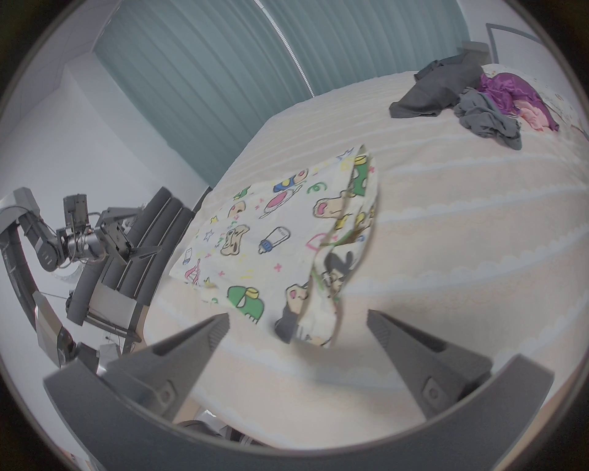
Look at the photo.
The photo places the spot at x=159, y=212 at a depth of 54.8 inches.
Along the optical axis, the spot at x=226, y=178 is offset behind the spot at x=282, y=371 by 17.3 inches.
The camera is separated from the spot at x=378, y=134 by 10.4 inches.
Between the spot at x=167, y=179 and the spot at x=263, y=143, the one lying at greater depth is the spot at x=167, y=179.
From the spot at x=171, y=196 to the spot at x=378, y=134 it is 81.3 inches.
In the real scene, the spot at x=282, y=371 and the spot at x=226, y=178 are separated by 23.7 inches, point to point.
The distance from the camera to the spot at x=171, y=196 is 60.7 inches.
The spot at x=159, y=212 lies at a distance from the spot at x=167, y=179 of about 16.9 inches.
